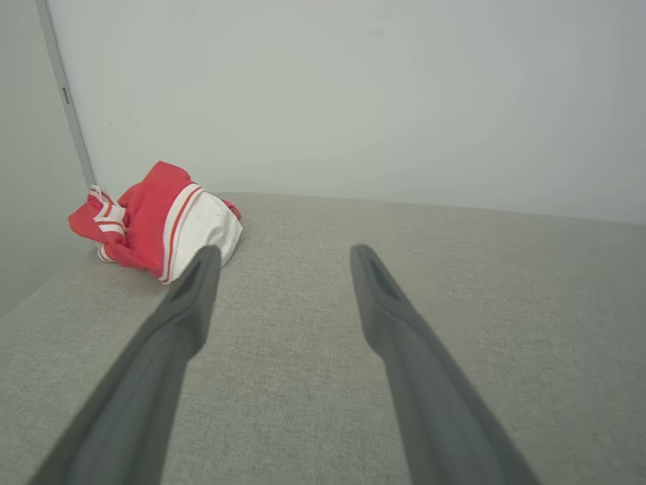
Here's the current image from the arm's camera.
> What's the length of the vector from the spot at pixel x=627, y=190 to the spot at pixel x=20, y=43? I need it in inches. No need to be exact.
around 49 inches
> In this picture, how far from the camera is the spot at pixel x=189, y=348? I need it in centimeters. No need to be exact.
around 8 centimeters
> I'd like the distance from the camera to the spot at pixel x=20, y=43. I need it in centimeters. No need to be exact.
around 58 centimeters
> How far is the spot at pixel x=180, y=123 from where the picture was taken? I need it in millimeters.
around 721 millimeters
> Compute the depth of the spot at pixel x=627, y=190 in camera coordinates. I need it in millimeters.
around 667 millimeters
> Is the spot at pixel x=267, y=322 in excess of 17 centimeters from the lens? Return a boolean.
true
